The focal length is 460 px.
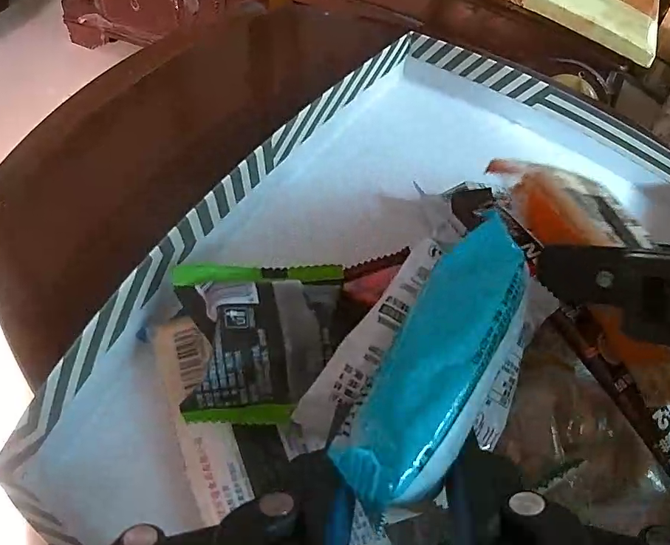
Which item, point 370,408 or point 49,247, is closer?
point 370,408

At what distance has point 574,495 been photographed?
0.116 m

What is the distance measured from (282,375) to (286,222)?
0.101 metres

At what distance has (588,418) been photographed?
126 millimetres

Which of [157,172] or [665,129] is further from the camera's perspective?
[665,129]

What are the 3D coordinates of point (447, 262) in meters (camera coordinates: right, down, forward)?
(0.027, -0.003, 0.107)

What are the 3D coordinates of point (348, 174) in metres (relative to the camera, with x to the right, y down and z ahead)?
(0.006, -0.051, 0.233)

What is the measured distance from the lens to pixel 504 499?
2.90 inches

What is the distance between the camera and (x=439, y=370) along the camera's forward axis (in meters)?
0.089

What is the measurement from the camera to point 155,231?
0.719 ft

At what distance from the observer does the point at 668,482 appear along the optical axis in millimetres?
106

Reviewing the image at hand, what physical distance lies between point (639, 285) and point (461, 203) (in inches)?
4.22

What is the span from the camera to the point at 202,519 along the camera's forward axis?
5.28 inches

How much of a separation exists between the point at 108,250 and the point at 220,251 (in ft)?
0.218

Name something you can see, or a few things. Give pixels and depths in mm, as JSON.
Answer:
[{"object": "striped box", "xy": [229, 204], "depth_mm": 193}, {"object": "white wrapper", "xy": [375, 338], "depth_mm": 128}, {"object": "blue snack pack", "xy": [443, 360], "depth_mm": 90}]

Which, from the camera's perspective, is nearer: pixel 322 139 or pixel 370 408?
pixel 370 408

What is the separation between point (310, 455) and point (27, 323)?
179 mm

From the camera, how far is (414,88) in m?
0.276
